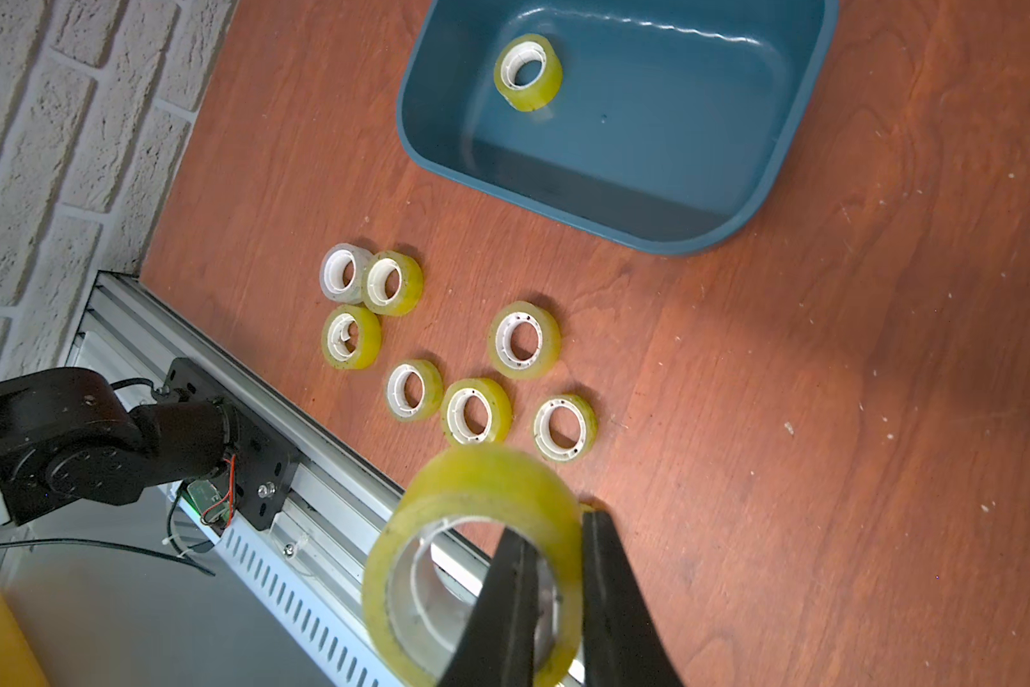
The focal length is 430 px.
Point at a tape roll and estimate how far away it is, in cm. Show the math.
Position in the image: (527, 50)
Endpoints: (511, 41), (544, 106)
Span in pixels = √((544 - 511)² + (106 - 41)²) = 73 px
Real span ≈ 5.1 cm
Depth = focal length · real span / span in pixels = 430 · 5.1 / 73 = 30.0 cm
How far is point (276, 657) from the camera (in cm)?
34.3
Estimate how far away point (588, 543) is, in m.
0.085
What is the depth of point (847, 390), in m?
0.233
